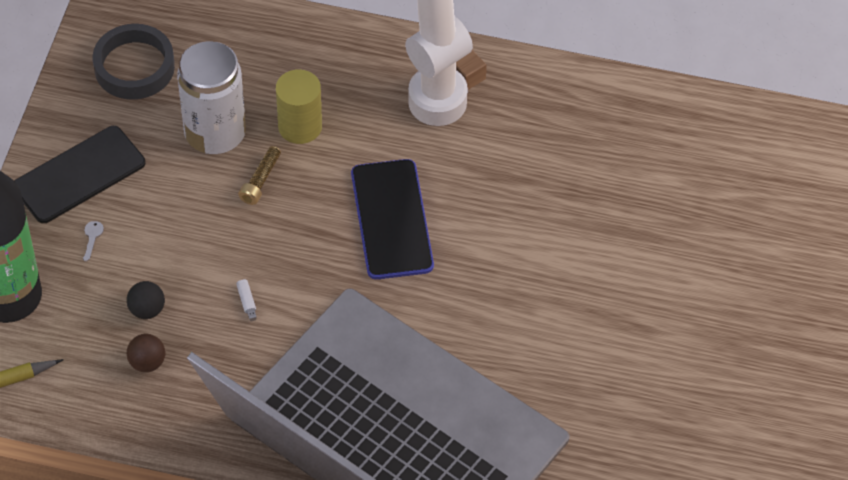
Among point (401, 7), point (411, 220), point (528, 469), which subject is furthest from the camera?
point (401, 7)

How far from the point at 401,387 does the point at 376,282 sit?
0.484 feet

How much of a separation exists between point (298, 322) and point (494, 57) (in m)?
0.438

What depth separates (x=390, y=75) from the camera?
9.902 feet

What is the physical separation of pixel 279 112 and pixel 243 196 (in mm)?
109

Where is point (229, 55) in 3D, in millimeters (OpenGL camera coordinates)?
(-221, 209, -2866)

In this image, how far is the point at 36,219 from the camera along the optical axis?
2.895 meters

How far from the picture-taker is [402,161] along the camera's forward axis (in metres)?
2.938

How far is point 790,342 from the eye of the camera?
9.240ft

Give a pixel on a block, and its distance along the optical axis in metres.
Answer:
(472,69), 2.985 metres

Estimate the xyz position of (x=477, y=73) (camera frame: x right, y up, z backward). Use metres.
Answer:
(0.063, 0.197, -2.992)

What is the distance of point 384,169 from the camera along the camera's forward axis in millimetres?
2932

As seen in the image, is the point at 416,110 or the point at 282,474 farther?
the point at 416,110

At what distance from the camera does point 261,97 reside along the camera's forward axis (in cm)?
299.8

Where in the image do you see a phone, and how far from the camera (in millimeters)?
[392, 219], 2893 millimeters

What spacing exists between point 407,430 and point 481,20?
4.582 feet

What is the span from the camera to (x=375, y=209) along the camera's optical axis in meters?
2.901

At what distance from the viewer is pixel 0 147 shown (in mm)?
3866

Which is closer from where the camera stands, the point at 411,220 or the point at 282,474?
the point at 282,474
